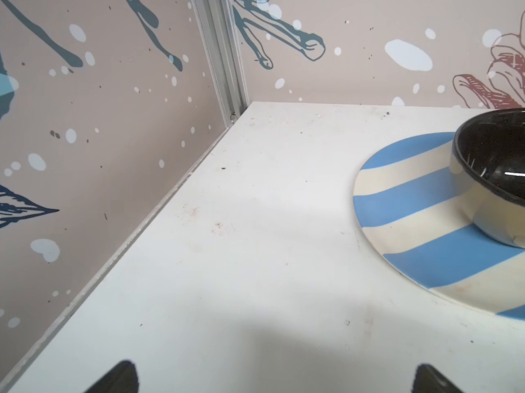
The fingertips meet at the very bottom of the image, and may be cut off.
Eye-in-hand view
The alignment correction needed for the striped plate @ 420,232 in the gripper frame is 11.5cm right and 2.2cm down.
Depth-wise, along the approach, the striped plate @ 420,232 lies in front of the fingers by 13.0cm.
